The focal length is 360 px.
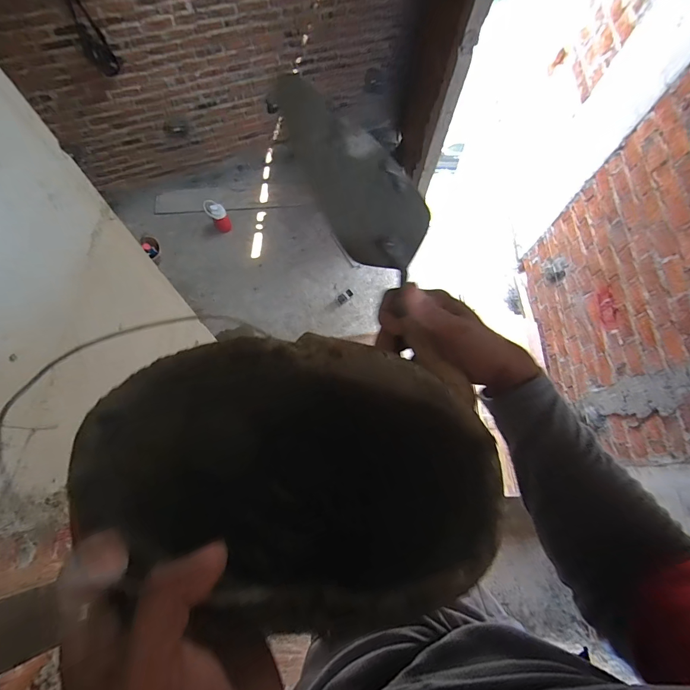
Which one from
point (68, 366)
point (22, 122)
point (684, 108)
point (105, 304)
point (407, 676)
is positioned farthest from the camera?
point (684, 108)

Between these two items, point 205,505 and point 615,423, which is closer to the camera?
point 205,505

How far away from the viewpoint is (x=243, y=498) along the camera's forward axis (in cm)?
35.0

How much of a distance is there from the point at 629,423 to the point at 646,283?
830mm

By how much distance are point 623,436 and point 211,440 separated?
8.630ft

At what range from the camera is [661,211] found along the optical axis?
2.037 metres

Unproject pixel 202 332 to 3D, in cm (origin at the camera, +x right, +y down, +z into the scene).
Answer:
(-44.1, -3.8, 111.5)

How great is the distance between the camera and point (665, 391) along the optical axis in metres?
1.961

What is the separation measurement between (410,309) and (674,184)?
8.453ft

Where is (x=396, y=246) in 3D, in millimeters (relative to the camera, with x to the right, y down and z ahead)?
(46, -88, 323)

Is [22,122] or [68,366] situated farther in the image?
[68,366]

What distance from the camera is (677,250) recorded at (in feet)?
6.373

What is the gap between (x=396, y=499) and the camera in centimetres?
35.4

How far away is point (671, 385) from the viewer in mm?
1931

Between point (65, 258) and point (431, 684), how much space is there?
2.234ft

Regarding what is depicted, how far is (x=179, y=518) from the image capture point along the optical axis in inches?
12.22

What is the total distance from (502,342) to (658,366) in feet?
7.689

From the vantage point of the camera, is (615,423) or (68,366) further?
(615,423)

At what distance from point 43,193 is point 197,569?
1.922 ft

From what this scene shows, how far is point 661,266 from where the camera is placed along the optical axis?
2023 mm

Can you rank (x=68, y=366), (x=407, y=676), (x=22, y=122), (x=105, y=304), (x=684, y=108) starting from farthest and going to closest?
1. (x=684, y=108)
2. (x=105, y=304)
3. (x=68, y=366)
4. (x=22, y=122)
5. (x=407, y=676)

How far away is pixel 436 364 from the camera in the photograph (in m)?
0.325

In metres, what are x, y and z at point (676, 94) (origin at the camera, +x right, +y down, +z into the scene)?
(1.796, -1.358, 1.957)
